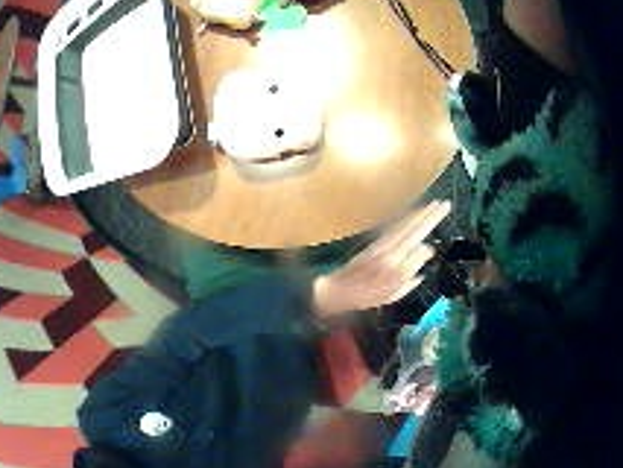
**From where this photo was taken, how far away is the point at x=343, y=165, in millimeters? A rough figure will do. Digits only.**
318

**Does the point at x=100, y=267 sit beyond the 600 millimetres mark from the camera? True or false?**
True

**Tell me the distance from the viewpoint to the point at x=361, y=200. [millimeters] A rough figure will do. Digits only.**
332

